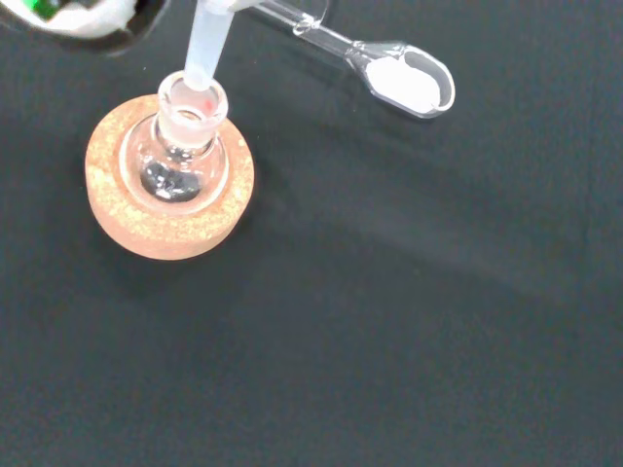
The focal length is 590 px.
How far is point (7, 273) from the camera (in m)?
0.275
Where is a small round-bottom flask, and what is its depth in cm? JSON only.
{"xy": [173, 162], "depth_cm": 26.1}
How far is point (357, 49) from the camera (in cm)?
36.2
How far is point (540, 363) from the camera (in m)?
0.352
